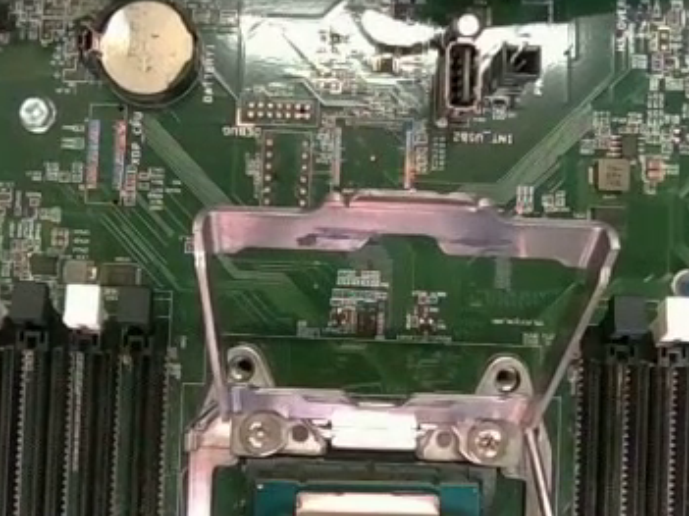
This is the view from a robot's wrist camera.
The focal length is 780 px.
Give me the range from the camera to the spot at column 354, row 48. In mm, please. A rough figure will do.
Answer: 168 mm, roughly.
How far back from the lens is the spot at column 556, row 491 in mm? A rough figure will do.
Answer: It's 164 mm away.
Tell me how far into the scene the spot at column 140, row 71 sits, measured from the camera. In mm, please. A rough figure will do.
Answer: The depth is 160 mm.
